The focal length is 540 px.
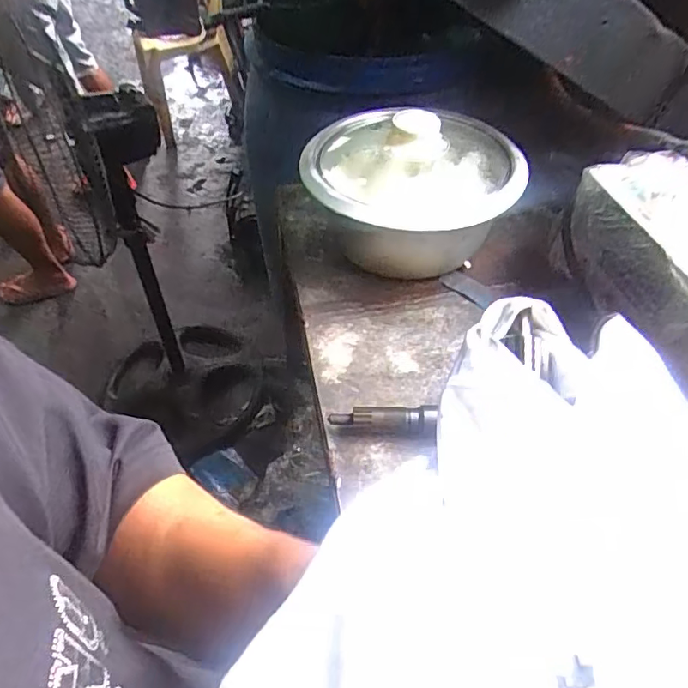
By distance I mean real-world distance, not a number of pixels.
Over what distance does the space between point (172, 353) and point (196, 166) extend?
4.509 ft

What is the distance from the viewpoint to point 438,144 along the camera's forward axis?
1.768 feet

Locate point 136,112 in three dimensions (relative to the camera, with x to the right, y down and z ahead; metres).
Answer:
(-0.421, -0.470, 1.097)

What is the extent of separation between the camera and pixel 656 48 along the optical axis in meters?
0.510

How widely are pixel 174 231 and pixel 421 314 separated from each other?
1952mm

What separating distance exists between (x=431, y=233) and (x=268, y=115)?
2.391 feet

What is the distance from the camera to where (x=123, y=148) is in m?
1.124

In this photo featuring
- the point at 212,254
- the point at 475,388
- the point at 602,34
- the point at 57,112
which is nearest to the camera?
the point at 475,388

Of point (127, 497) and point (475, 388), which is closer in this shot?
point (475, 388)

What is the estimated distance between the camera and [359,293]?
0.560m

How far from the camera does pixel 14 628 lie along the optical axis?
0.158 metres

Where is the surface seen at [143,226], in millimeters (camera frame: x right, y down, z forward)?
(-460, -271, 1239)

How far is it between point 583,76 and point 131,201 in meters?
0.963

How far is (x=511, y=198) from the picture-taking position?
19.95 inches

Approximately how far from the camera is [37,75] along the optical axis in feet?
4.743

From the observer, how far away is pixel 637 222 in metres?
0.440

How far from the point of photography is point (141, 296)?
218.6 centimetres

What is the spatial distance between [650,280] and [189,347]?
1510 mm

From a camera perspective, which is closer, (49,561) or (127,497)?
(49,561)

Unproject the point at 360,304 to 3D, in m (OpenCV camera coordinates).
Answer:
(0.017, -0.041, 0.551)

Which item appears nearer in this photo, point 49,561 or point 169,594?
point 49,561

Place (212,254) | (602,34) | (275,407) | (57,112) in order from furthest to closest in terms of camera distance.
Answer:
(212,254), (275,407), (57,112), (602,34)

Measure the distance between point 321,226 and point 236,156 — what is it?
7.311 ft
